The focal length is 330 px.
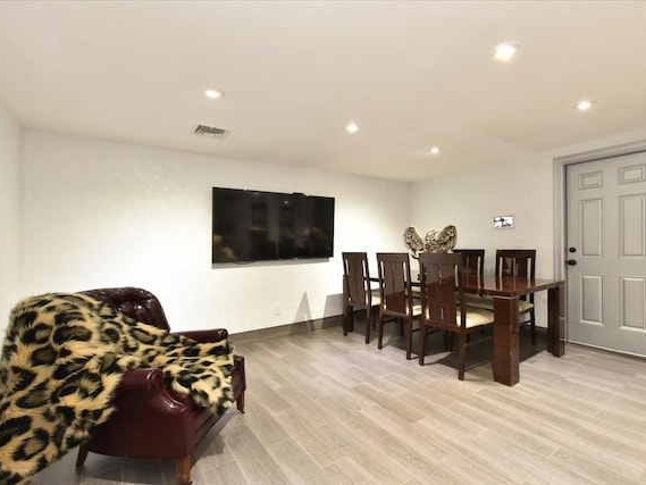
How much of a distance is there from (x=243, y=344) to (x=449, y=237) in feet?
8.72

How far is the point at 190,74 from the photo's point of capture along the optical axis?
2.04m

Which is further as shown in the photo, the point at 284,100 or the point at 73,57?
the point at 284,100

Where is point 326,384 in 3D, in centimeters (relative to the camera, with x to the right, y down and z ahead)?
(3, 117, 275)

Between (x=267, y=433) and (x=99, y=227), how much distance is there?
97.7 inches

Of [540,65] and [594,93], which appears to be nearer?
[540,65]

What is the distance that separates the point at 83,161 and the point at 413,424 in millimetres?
3541

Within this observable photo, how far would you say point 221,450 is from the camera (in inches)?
75.6

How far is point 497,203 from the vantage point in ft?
14.0

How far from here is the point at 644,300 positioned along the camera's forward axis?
10.2 feet

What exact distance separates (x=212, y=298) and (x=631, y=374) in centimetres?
407

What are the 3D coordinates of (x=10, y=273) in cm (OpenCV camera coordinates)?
(-233, 23, 256)

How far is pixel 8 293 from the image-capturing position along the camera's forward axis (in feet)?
8.25

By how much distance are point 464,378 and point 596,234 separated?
7.17 feet

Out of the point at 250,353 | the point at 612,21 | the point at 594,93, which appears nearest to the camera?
the point at 612,21

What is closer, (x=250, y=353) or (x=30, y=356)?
(x=30, y=356)

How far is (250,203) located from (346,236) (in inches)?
60.1

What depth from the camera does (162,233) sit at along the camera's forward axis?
3.53 metres

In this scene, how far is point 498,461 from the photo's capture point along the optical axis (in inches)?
68.3

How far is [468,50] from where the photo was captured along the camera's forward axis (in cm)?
176

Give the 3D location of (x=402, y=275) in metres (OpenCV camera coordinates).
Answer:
(0.82, 0.34, 3.38)

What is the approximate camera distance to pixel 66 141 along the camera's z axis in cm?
308

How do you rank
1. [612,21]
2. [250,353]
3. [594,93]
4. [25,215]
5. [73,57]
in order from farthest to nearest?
[250,353] > [25,215] > [594,93] > [73,57] > [612,21]
